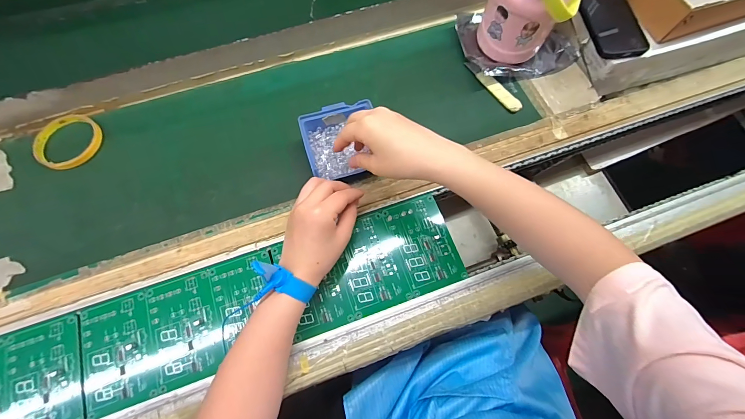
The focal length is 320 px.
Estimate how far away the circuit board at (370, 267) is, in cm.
42.3
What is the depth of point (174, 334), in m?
0.39
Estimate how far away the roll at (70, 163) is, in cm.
46.6
